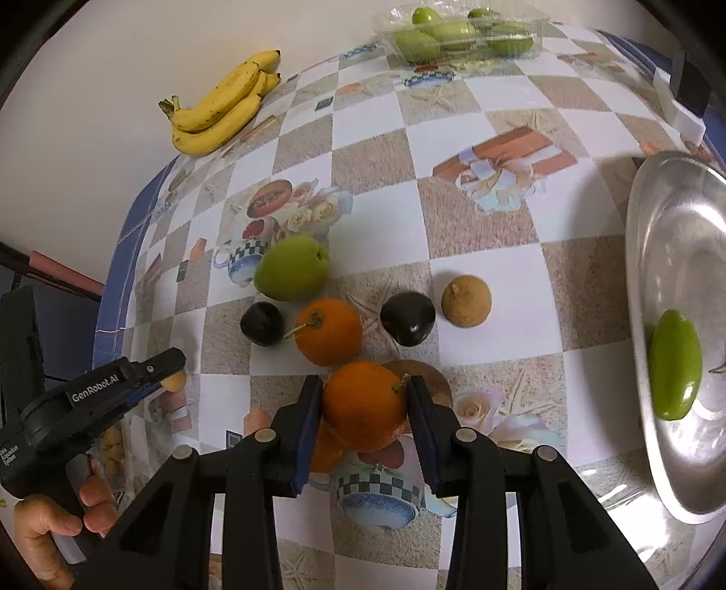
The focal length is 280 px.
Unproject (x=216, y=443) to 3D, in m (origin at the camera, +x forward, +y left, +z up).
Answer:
(0.183, 0.117, -0.105)

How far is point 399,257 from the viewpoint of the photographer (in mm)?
160

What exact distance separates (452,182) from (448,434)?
0.147m

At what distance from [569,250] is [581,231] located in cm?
1.6

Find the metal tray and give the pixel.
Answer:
(671, 344)

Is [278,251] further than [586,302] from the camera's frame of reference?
Yes

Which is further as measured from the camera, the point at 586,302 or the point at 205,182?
the point at 205,182

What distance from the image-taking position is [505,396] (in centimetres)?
11.9

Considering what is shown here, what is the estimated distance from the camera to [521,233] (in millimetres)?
133

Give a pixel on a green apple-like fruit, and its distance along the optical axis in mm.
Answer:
(292, 268), 151 mm

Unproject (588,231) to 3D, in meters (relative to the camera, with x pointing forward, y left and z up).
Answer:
(0.115, -0.130, 0.046)

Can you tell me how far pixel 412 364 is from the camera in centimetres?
14.2

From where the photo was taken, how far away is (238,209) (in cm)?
24.1

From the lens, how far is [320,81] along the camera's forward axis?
0.869 feet

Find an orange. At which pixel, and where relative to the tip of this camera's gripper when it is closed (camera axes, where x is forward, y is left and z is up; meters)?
(364,403), offset (-0.024, 0.000, 0.001)

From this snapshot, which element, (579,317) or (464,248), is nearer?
(579,317)

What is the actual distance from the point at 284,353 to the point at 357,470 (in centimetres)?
8.7

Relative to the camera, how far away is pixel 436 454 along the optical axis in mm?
71

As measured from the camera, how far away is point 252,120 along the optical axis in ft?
1.005

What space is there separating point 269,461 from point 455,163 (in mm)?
191

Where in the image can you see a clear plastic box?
[458, 33]
